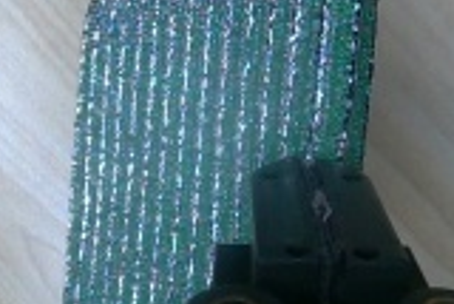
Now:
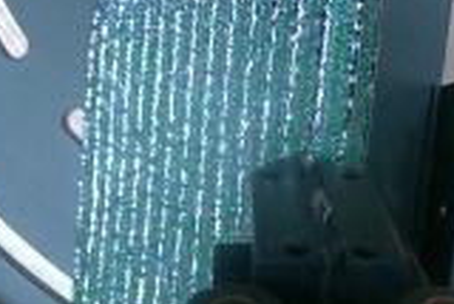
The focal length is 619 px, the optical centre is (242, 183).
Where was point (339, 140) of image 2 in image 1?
moved
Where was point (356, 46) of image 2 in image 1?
moved
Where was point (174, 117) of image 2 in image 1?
moved
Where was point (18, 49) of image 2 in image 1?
out of view
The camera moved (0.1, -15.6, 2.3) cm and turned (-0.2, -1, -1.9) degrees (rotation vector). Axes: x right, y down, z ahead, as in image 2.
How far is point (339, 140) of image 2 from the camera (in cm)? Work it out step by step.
Match in image 1: it moved, so can't triangulate
Depth by eye ~ 12.0 cm
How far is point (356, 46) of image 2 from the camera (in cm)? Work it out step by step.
Match in image 1: it moved, so can't triangulate
Depth by eye ~ 11.6 cm
